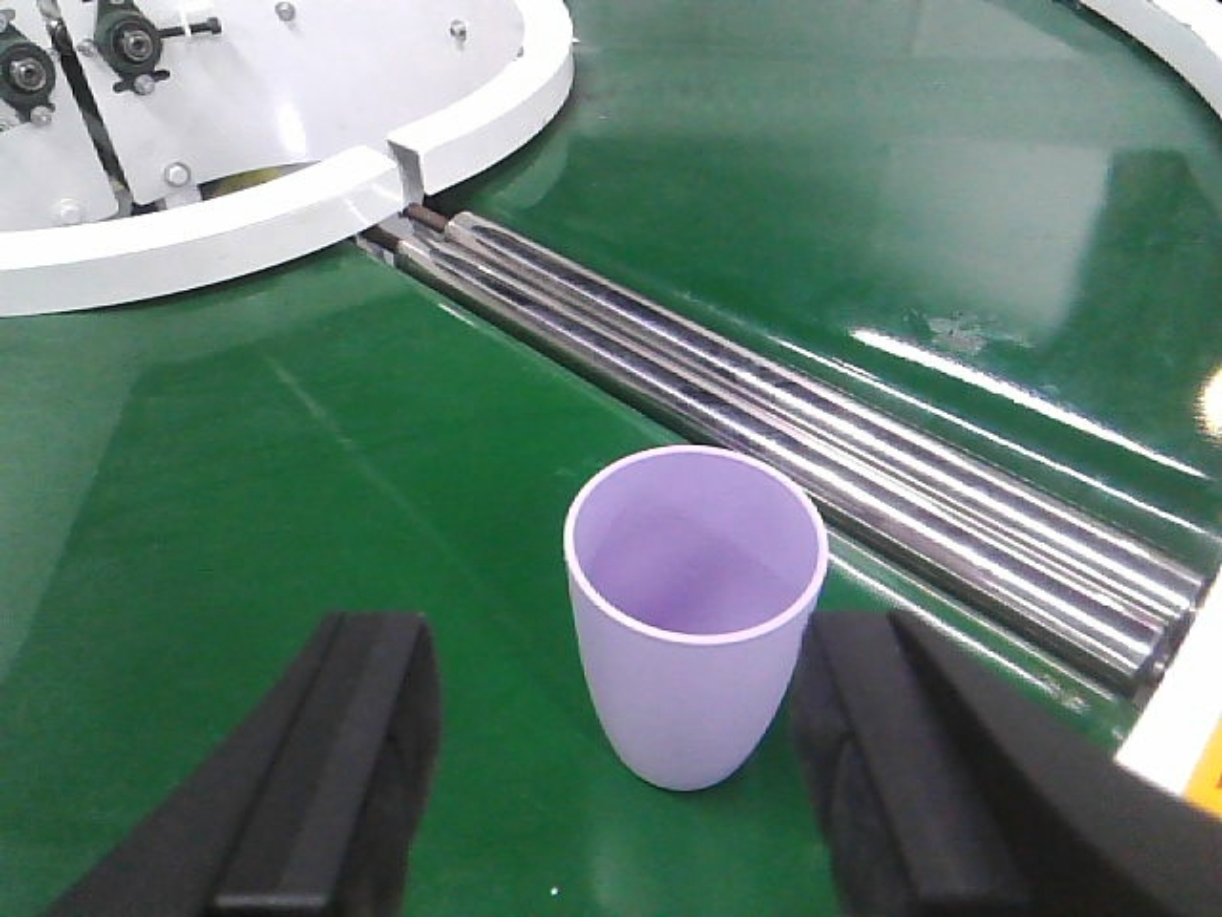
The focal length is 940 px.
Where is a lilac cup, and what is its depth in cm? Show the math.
Pixel: (694, 543)
Endpoints: (622, 761), (727, 452)
Size in pixels = sqrt((727 - 622)**2 + (761 - 452)**2) = 326 px
Physical size ~ 11.2 cm
Distance = focal length * physical size / size in pixels = 940 * 11.2 / 326 = 32.3 cm
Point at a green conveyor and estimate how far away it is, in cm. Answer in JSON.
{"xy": [923, 199], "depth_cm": 62.5}
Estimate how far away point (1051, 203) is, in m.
0.617
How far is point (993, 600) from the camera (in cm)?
38.9
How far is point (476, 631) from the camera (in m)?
0.380
